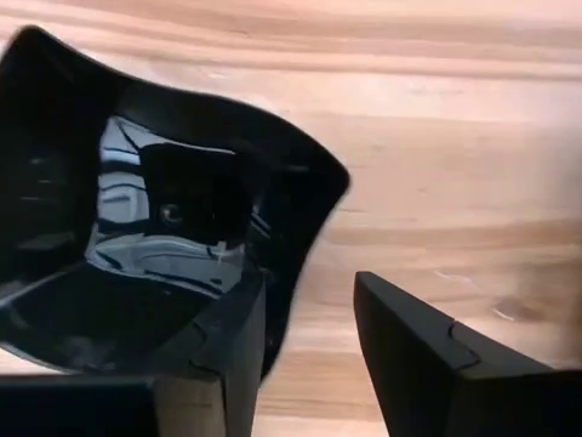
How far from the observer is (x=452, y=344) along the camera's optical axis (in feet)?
0.215

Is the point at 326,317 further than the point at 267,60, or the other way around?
the point at 326,317

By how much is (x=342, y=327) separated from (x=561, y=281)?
8.1 cm

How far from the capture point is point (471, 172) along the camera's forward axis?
13.2cm

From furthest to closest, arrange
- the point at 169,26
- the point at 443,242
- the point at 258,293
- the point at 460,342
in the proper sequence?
the point at 443,242
the point at 169,26
the point at 258,293
the point at 460,342

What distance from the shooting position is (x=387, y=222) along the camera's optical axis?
0.448 feet

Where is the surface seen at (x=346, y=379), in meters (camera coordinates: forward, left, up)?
(0.157, -0.022, -0.064)

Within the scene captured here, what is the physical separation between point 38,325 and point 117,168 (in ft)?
0.186

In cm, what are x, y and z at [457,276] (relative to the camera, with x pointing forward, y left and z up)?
(14.3, -6.0, -2.1)

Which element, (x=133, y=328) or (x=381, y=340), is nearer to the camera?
(x=381, y=340)

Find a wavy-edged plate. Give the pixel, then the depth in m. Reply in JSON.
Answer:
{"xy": [113, 208], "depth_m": 0.127}

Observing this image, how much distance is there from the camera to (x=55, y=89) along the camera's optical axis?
0.116 metres

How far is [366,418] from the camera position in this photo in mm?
163

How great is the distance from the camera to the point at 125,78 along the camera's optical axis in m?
0.118

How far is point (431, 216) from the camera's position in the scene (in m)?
0.136

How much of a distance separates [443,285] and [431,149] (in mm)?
50

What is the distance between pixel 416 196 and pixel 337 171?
0.028 meters

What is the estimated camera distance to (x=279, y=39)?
0.388ft
